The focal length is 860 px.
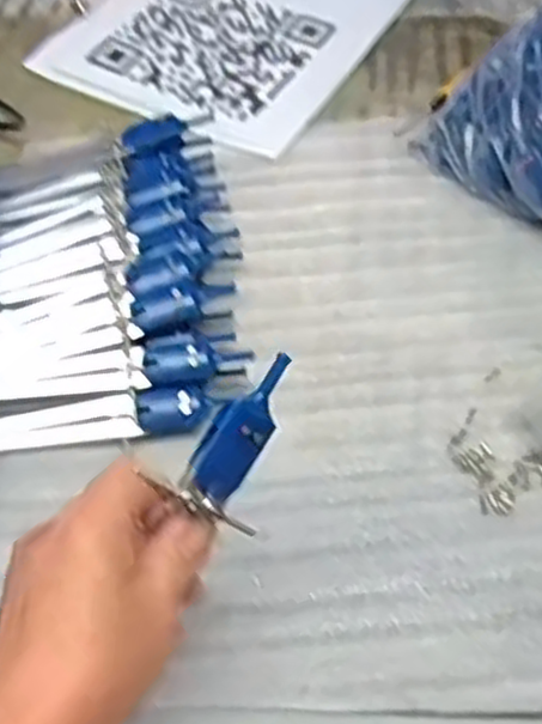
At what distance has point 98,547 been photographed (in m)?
0.271

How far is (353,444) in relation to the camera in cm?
45.3

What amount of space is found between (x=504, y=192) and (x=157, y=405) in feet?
0.915

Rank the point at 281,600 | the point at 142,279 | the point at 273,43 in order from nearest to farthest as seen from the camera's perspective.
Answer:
the point at 281,600 < the point at 142,279 < the point at 273,43

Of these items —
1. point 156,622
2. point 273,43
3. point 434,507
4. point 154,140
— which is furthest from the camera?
point 273,43

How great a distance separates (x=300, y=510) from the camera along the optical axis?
0.420 metres

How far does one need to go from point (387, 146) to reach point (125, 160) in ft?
0.619

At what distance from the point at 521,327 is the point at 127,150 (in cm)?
25.9

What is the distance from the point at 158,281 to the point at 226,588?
17.8 centimetres

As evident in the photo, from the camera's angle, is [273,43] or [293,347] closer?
[293,347]

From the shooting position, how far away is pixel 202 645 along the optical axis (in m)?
0.366

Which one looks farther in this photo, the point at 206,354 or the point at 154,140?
the point at 154,140

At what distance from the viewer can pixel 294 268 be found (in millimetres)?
543

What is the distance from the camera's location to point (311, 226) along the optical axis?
0.564 metres

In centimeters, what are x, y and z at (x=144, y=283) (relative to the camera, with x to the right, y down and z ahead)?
(-7.0, -4.3, 47.8)

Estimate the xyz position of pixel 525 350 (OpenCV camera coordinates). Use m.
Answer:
(0.143, -0.005, 0.506)

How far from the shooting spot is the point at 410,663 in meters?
0.373

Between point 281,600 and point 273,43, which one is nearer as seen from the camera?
point 281,600

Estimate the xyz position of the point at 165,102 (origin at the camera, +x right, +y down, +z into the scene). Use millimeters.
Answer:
(-78, -187, 651)

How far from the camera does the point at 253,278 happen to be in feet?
1.725

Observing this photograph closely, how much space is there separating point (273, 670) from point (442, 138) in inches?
15.34

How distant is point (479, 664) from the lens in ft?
1.232

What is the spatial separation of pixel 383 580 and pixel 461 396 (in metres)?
0.125
